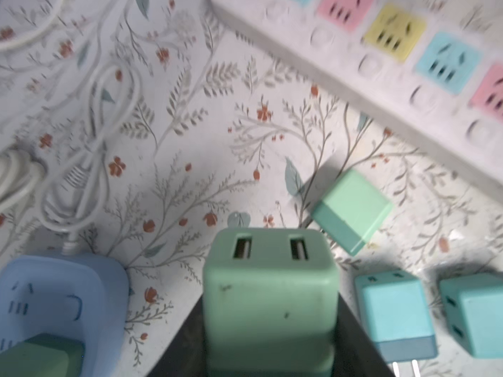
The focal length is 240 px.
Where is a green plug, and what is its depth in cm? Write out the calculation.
Location: (270, 301)
Endpoints: (203, 302), (337, 302)
Apparent size = 337 - 203 = 134 px
Physical size ≈ 3.9 cm
Distance from the camera = focal length * physical size / apparent size = 240 * 3.9 / 134 = 7.0 cm
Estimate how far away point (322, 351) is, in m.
0.07
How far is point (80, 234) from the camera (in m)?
0.22
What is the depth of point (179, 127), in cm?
21.9
